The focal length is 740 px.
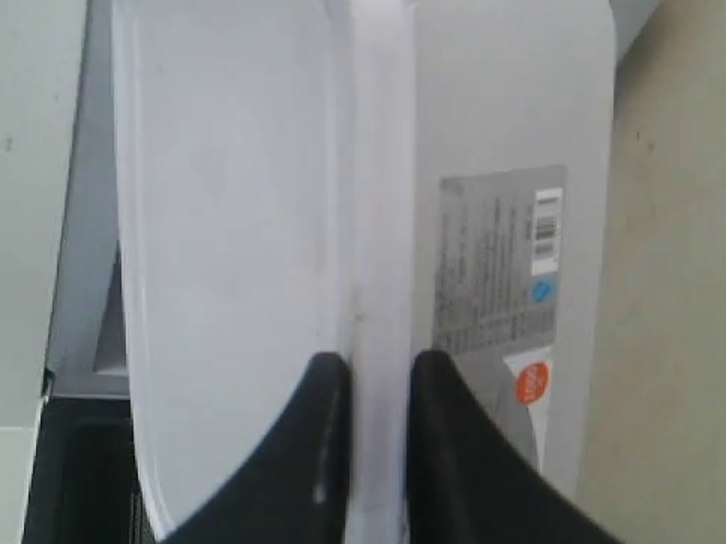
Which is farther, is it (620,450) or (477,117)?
(620,450)

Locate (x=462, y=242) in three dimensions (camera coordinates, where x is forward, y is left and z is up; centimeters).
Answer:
(12.7, -1.7, 0.5)

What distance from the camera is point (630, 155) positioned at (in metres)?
0.369

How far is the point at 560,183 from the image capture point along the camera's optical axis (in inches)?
5.80

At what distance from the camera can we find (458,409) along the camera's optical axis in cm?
9.7

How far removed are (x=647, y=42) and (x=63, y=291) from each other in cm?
36.0

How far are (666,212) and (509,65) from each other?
24.0 centimetres

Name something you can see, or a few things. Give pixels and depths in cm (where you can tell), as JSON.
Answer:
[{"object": "barcoded label", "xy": [503, 273], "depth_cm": 13.6}, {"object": "container", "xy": [240, 180]}]

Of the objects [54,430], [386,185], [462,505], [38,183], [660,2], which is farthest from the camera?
[38,183]

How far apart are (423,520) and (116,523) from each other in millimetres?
445

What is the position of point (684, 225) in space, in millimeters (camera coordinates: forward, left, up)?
(331, -145, 21)

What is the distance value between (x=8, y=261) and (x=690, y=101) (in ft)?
2.535

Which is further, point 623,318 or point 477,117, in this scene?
point 623,318

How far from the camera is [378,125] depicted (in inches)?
4.39

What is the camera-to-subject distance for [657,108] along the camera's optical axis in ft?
1.158

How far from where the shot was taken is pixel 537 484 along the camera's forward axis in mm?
81

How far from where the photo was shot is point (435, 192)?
121mm

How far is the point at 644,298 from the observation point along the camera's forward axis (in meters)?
0.352
